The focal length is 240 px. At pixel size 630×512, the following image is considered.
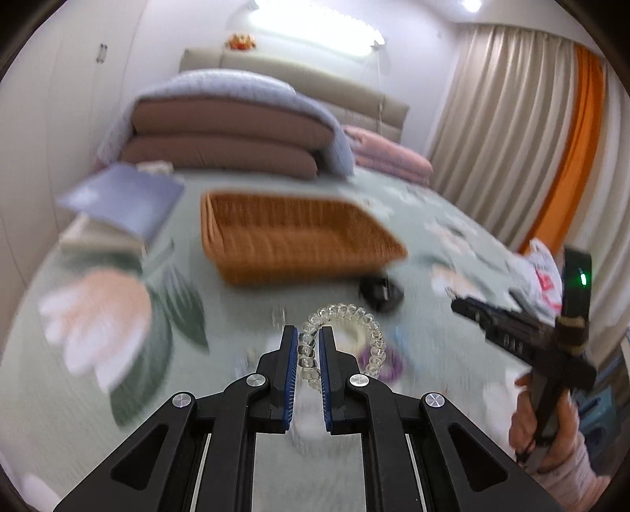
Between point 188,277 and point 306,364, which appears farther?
point 188,277

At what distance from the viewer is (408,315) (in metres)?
0.333

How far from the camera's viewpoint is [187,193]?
46.6cm

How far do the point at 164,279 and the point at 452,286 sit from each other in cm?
50.9

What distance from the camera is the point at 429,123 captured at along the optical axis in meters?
1.934

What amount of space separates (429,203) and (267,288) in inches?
42.30

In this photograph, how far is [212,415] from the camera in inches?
2.38

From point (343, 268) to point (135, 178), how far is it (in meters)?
0.440

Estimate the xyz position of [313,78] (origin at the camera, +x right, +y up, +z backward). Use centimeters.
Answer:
(2.3, 138.4, -135.9)

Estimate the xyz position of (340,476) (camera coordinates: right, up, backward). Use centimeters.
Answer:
(2.4, -16.8, -14.4)

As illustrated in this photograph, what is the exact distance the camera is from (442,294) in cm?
40.7

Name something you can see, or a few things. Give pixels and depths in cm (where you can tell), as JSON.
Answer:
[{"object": "black watch", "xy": [381, 290], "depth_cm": 30.9}, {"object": "blue-grey book", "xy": [122, 201], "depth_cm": 29.7}, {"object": "clear beaded bracelet", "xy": [354, 309]}, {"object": "wicker basket", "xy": [295, 236], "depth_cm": 39.3}, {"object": "purple hair tie", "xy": [392, 364]}]

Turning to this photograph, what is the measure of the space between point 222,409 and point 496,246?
125.7 cm

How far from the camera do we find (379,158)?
4.363 ft

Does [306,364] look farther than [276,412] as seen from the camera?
Yes

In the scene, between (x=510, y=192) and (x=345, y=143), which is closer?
(x=345, y=143)

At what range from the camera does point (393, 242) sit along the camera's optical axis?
0.371 m

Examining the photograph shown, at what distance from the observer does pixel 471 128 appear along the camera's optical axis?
151.0 cm
